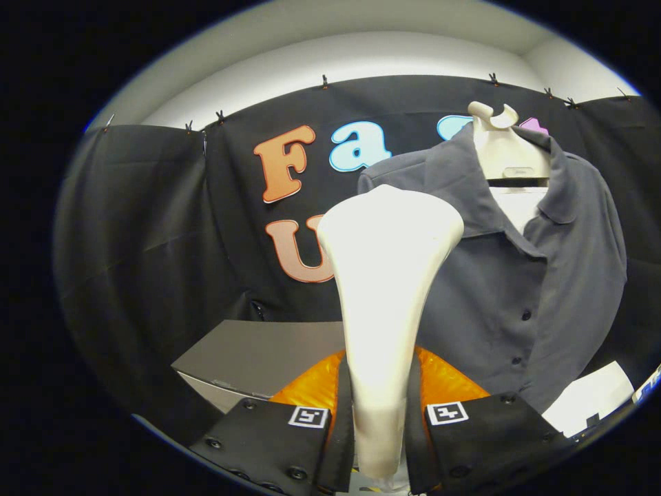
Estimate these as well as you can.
[request] How far back from the lens is the dark grey buttoned shirt at 517,275, in millimeters? No need to be exact.
[reply] About 225 mm
[request] Find the depth of the spot at 485,304. Answer in millimeters. No need to be exact.
[reply] About 251 mm
[request] I'd like the distance from the camera to the spot at 403,386. Answer in millimeters. No need to be exact.
[reply] About 92 mm
[request] What is the Euclidean distance between the spot at 521,291 and the dark grey buttoned shirt at 517,275, in millimeters? No need to be exact.
[reply] About 32 mm
[request] What's farther from the viewpoint: the spot at 521,291 or the spot at 269,167?
[reply] The spot at 269,167
[request] For this image, is the spot at 458,98 less than 1300 mm away from the camera? Reply YES or NO.
[reply] YES
[request] What's the z-distance of the spot at 379,321 from the camera, in millimeters? No need to be exact.
[reply] About 103 mm
[request] What distance is the spot at 294,290 from the camera at, in millimeters? No need to be exact.
[reply] About 1230 mm
